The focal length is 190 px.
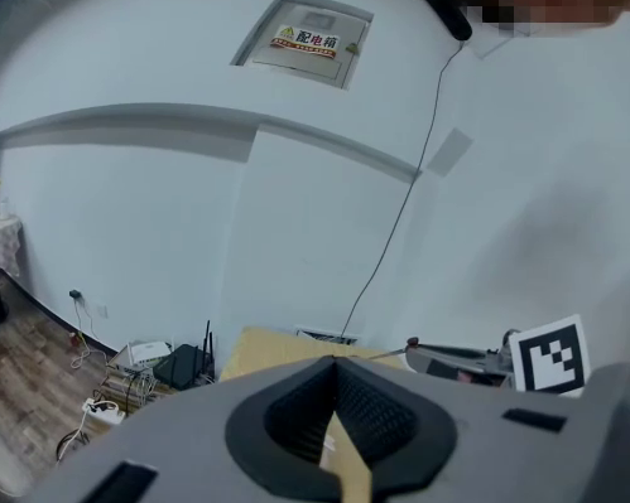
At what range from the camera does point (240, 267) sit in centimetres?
73.2

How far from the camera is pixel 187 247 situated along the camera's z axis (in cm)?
79.2

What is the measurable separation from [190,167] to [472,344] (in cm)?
123.2

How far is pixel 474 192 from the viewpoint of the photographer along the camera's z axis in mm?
519

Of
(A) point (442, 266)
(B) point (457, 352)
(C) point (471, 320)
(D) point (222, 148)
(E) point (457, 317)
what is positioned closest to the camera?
(B) point (457, 352)

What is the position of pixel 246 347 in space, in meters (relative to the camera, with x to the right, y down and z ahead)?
(-0.209, 0.285, 0.522)

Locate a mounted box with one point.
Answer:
[306,35]

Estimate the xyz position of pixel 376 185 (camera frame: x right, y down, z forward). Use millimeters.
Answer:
(243, -266, 720)

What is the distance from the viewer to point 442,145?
585 mm

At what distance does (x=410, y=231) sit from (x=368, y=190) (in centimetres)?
24.0

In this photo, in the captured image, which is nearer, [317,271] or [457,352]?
[457,352]

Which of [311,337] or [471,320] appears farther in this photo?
[311,337]

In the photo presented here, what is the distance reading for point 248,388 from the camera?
0.068 m

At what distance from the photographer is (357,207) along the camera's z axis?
73.0cm

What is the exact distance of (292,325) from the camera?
2.610 feet

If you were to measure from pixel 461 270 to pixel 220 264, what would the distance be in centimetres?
94.5

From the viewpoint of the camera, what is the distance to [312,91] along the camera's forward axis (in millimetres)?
593

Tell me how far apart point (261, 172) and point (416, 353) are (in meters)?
0.715
